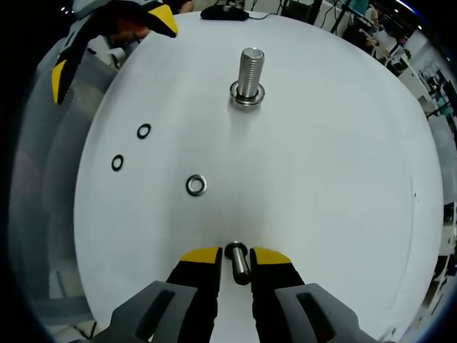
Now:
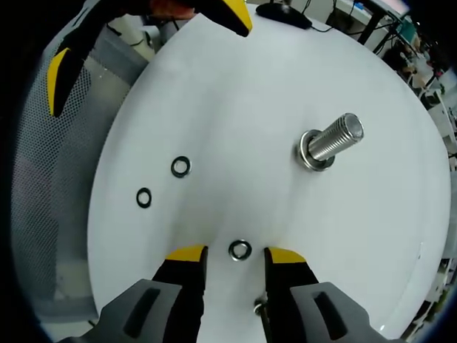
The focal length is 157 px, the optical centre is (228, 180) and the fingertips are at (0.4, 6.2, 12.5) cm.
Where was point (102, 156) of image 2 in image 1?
[83, 156]
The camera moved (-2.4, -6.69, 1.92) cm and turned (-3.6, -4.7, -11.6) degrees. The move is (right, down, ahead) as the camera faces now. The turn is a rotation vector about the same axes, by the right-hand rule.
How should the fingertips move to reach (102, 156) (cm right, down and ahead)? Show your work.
Match in image 1: (83, 156)
Lens distortion: too large to triangulate
Estimated depth ≈ 14.2 cm
Right of the camera ≈ -15.2 cm
Down from the camera ≈ -2.9 cm
Offset = (right, down, depth) - fingertips = (-15.2, -2.9, 14.2) - (0.4, 6.2, 12.5) = (-15.6, -9.1, 1.7) cm
Between the fingers? no
